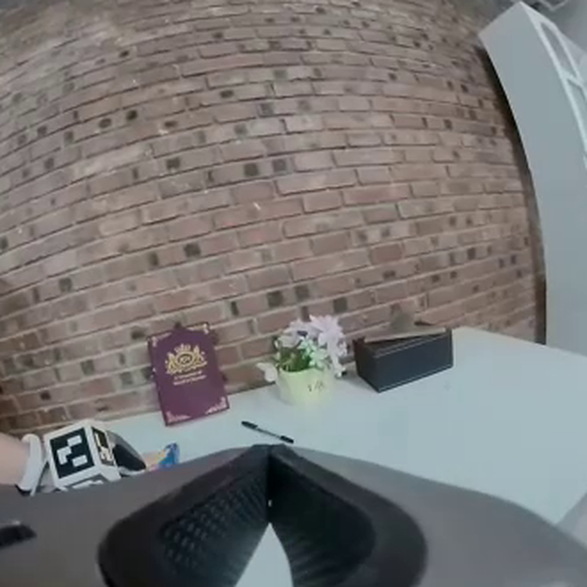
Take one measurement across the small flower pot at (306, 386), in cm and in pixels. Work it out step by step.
True size ≈ 11.7 cm
Edges: (278, 387), (329, 387)
Apparent size = 329 - 278 = 51 px
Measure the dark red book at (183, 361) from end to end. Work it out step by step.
True size ≈ 21.1 cm
Edges: (176, 330), (197, 416)
Apparent size = √((197 - 176)² + (416 - 330)²) = 89 px
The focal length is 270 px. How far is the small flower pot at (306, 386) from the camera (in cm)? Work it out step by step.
Distance from the camera = focal length × true size / apparent size = 270 × 11.7 / 51 = 61.9 cm
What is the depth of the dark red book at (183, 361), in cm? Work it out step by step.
Distance from the camera = focal length × true size / apparent size = 270 × 21.1 / 89 = 64.0 cm
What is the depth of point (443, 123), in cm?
72.8
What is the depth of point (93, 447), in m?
0.262
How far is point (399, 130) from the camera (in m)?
0.707
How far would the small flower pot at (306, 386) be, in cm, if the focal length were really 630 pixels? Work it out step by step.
Distance from the camera = focal length × true size / apparent size = 630 × 11.7 / 51 = 144.5 cm
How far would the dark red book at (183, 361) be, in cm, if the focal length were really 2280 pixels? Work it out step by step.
Distance from the camera = focal length × true size / apparent size = 2280 × 21.1 / 89 = 540.5 cm
